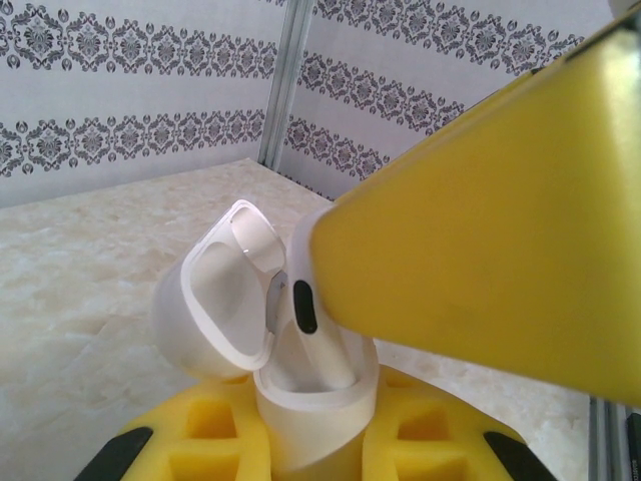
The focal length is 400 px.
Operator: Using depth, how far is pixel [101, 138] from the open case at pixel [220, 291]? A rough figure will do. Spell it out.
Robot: six hundred eighteen millimetres
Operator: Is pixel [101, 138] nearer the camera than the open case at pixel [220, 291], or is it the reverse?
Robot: the open case at pixel [220, 291]
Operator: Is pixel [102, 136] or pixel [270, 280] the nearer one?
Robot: pixel [270, 280]
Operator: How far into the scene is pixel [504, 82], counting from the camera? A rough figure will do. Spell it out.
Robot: six hundred eighteen millimetres
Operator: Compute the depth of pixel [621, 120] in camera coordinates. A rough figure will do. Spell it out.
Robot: thirty-three millimetres
